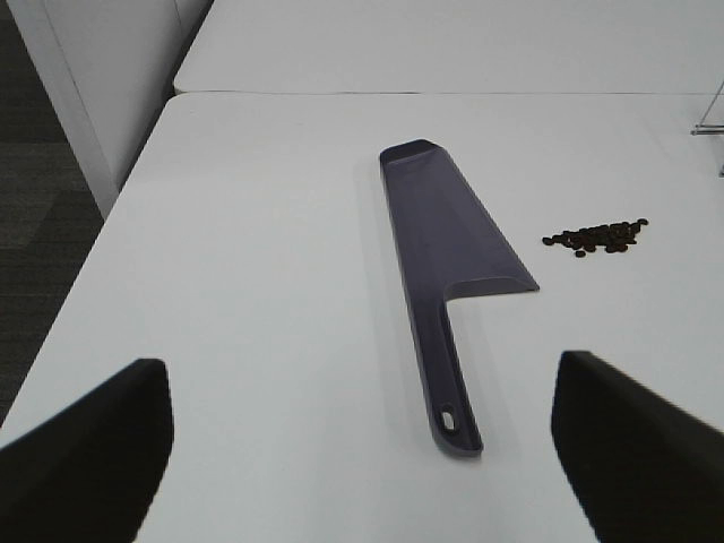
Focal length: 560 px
Kindly provide the distance between the spot at 145,19 and the spot at 645,487. [cm] Roughly is fine. Just the number.
73
Please report the distance between the lens and the spot at 140,479. [cm] Roughly is fine. Just the number.
9
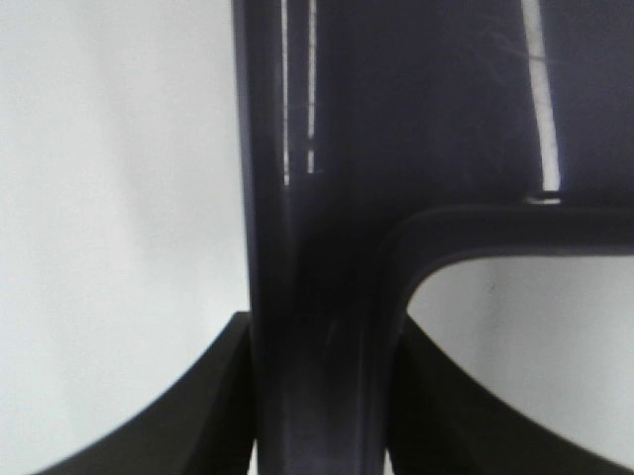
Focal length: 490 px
Kindly provide the distance between the spot at 527,337 and the spot at 76,56. [cm] Roughly is fine. Just the number.
17
Please report the distance between the lens and the spot at 50,172. [cm] Roughly is fine. Just the number.
16
